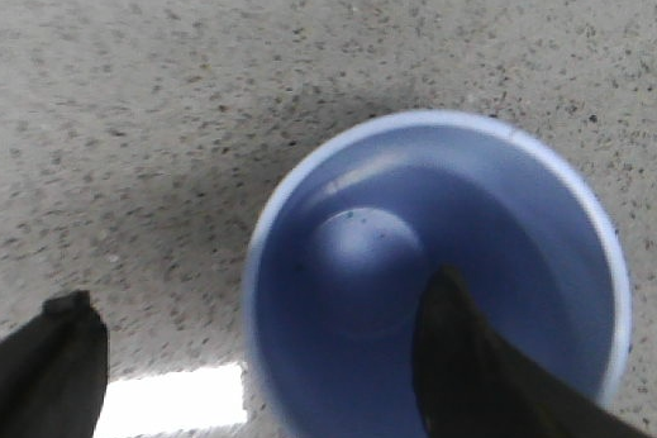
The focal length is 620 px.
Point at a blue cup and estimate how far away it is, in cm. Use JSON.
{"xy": [412, 193], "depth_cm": 20.0}
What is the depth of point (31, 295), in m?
0.234
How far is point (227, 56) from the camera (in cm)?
24.0
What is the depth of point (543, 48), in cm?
23.7
